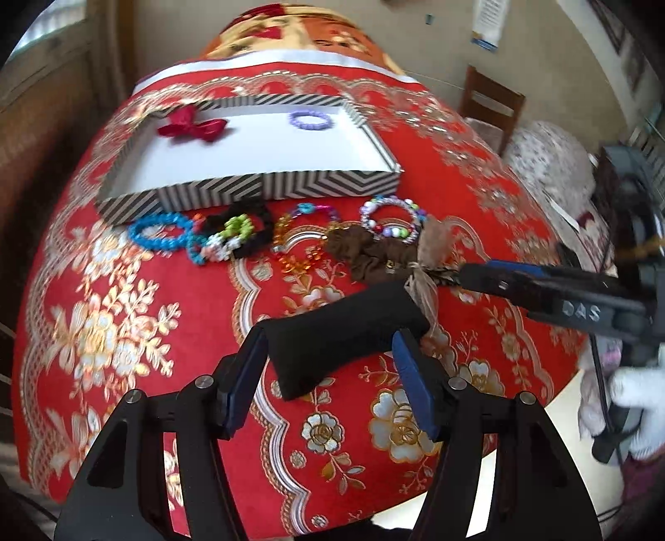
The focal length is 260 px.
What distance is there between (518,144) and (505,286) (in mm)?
1488

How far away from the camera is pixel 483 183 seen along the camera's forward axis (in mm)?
358

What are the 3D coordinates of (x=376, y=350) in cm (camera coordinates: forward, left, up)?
(16.4, -3.2, -5.2)

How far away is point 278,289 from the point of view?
0.200 meters

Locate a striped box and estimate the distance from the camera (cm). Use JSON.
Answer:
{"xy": [249, 189], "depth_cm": 22.2}

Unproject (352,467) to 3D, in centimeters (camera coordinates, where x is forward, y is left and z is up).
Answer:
(13.5, -1.6, -13.0)

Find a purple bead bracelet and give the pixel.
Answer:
[310,120]

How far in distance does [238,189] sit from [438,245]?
188mm

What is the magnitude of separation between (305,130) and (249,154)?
102 mm

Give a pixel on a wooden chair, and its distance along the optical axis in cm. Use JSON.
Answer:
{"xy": [491, 104], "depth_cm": 81.0}

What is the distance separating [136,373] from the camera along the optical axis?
0.465 feet

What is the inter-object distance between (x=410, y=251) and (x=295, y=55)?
20.76 inches

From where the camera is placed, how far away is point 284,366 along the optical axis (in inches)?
5.83

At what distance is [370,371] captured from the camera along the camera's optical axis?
177 mm

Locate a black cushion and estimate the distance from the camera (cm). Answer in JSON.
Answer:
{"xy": [341, 333], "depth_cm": 15.6}

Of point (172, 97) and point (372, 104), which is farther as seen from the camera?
point (372, 104)

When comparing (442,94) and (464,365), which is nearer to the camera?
(464,365)

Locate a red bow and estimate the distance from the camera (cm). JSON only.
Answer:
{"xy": [192, 127], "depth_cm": 27.3}

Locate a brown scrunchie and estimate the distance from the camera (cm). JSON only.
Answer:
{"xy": [366, 254], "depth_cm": 21.0}

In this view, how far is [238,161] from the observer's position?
0.274m

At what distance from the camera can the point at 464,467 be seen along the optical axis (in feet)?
0.138

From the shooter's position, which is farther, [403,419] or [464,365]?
[464,365]

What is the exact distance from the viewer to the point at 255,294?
19.4 cm
